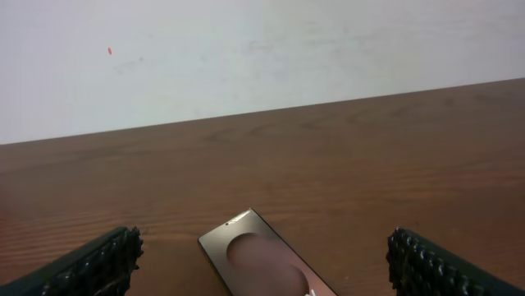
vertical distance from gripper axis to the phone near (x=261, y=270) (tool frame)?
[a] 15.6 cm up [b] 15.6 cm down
b
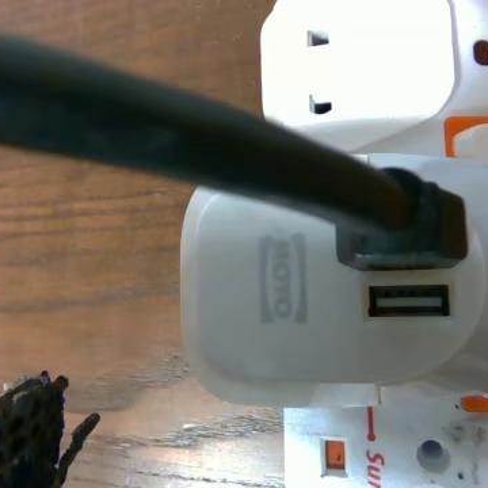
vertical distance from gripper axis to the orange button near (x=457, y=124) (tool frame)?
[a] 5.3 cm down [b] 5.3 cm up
b
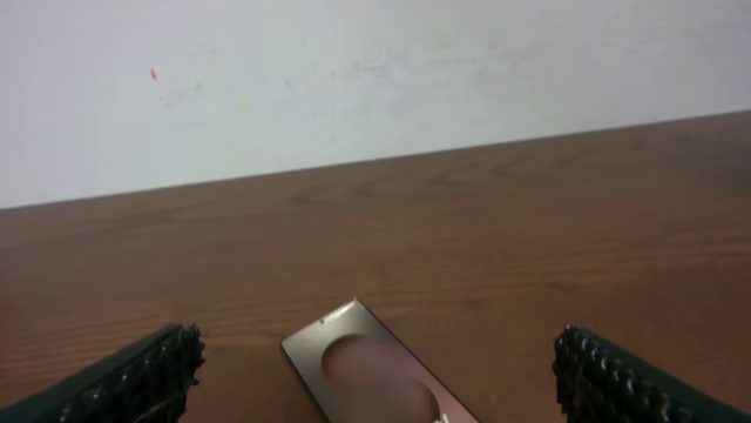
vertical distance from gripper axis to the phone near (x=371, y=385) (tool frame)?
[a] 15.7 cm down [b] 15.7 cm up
a
